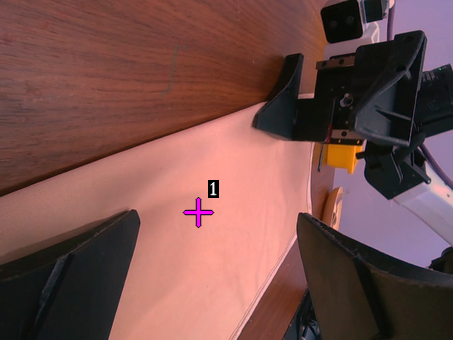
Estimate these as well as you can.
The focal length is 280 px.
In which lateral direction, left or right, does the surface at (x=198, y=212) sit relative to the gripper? left
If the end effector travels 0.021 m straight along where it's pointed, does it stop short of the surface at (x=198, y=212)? yep
